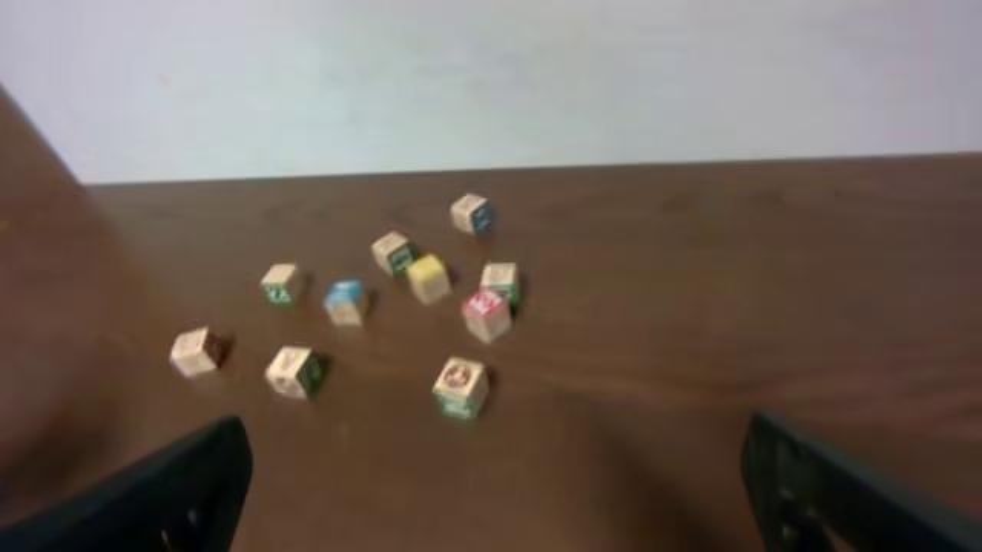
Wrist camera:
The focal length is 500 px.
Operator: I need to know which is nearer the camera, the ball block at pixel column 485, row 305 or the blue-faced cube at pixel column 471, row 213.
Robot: The ball block
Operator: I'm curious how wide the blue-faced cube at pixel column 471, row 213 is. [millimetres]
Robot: 46mm
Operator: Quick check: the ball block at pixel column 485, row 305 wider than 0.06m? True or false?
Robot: False
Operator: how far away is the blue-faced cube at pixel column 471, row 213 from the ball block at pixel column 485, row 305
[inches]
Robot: 5.8in
